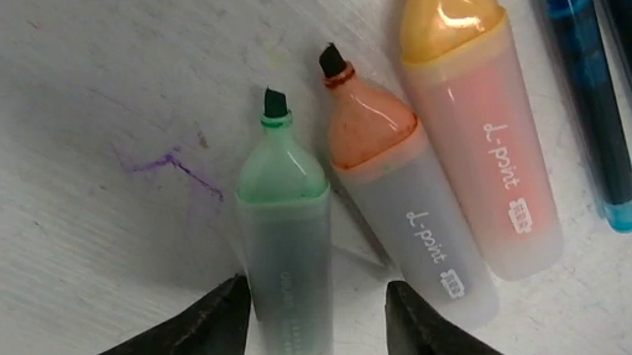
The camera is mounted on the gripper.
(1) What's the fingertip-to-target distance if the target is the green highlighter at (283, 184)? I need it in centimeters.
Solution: roughly 4.4 centimeters
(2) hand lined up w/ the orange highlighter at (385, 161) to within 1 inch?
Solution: no
